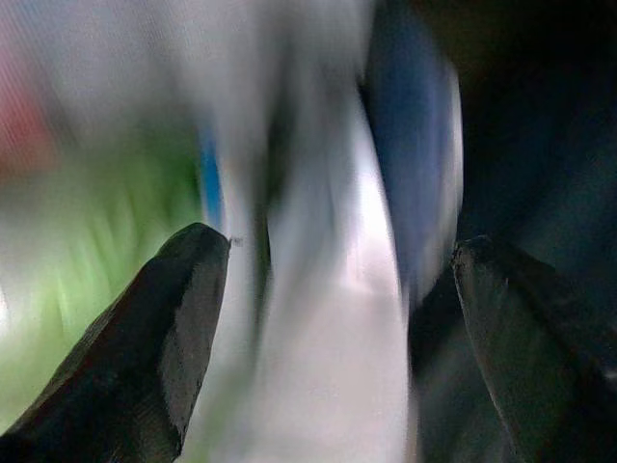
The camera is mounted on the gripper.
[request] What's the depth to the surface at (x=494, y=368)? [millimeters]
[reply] Approx. 82 millimetres.
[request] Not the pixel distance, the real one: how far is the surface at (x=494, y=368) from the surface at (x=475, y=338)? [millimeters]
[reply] Approx. 10 millimetres.
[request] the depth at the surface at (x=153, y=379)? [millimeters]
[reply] Approx. 60 millimetres.
